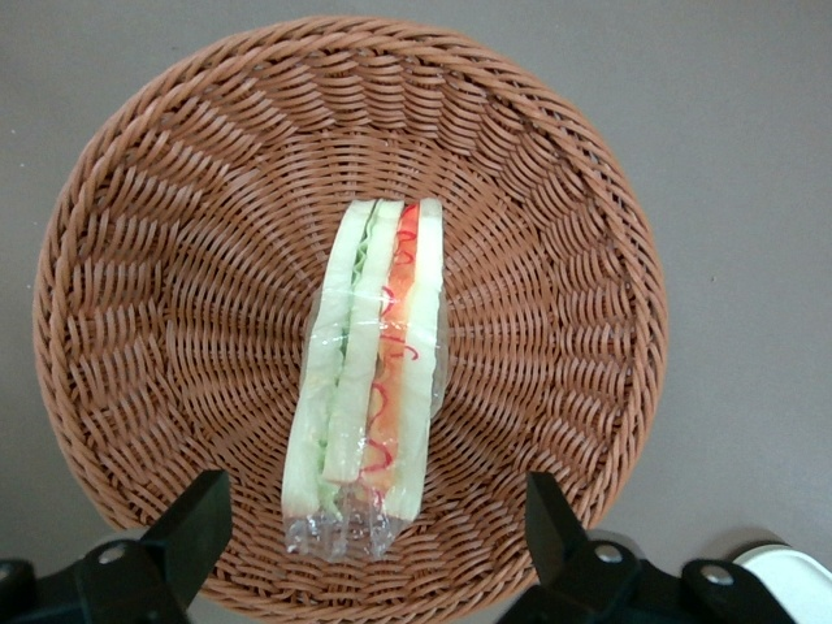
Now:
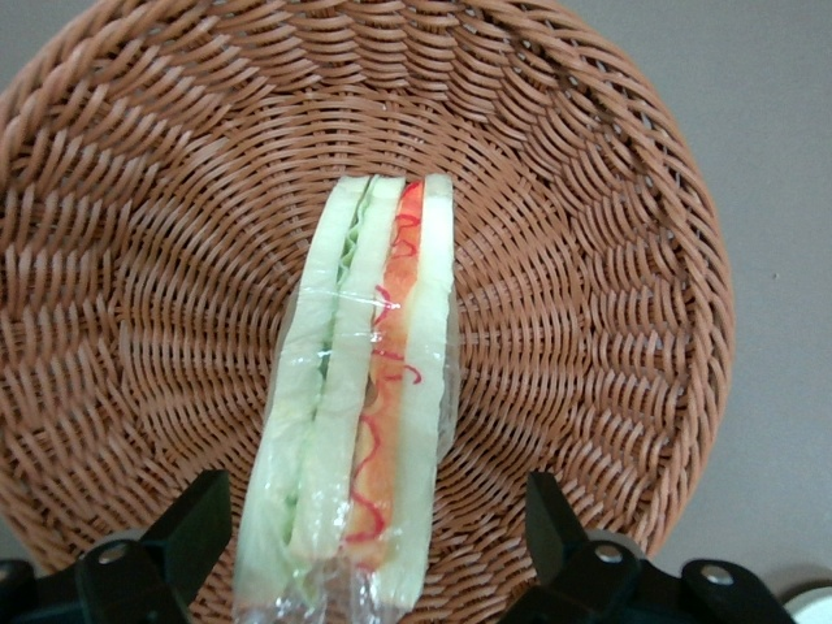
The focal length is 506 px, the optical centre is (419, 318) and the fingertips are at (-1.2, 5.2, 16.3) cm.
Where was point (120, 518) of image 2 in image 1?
[168, 483]
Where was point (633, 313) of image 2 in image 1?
[591, 310]
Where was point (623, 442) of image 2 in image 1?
[585, 416]
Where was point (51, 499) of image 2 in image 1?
[115, 465]
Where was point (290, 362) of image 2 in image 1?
[317, 344]
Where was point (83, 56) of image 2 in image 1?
[155, 111]
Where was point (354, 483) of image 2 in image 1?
[368, 431]
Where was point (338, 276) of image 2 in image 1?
[352, 279]
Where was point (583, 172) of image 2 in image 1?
[547, 195]
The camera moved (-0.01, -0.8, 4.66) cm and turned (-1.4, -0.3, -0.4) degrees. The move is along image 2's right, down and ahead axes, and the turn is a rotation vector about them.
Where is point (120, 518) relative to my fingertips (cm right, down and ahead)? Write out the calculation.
In image 1: (168, 483)
Lens distortion: small
With the camera's turn undone = (168, 483) rotated by (1.4, 0.3, 0.4) degrees = (172, 467)
Shift in x = 172 - 120 = 52 px
Pixels from centre = 172 - 419 = -247 px
Depth = (focal length * move right - pixels from centre * move ahead) / shift = (506 * (-0.01) - (-247) * 4.66) / 52 = (-5.06 - (-1151.02)) / 52 = 1145.96 / 52 = 22.0 cm
Right of the camera ~ -13.2 cm
Down from the camera ~ 8.7 cm
From the fingertips = (right, down, depth) - fingertips = (-13.2, 8.7, 22.0) - (-1.2, 5.2, 16.3) = (-12.0, 3.5, 5.7) cm
Between the fingers? no
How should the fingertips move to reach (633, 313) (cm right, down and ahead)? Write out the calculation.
In image 1: (591, 310)
Lens distortion: small
With the camera's turn undone = (591, 310) rotated by (1.4, 0.3, 0.4) degrees = (594, 299)
Shift in x = 594 - 633 = -39 px
Pixels from centre = 594 - 419 = 175 px
Depth = (focal length * move right - pixels from centre * move ahead) / shift = (506 * (-0.01) - 175 * 4.66) / (-39) = (-5.06 - 815.5) / (-39) = -820.56 / (-39) = 21.0 cm
Right of the camera = (x - centre x) * depth / focal length = (633 - 419) * 21.0 / 506 = 8.9 cm
Down from the camera = (y - centre y) * depth / focal length = (313 - 318) * 21.0 / 506 = -0.2 cm
From the fingertips = (right, down, depth) - fingertips = (8.9, -0.2, 21.0) - (-1.2, 5.2, 16.3) = (10.1, -5.4, 4.7) cm
Between the fingers? no
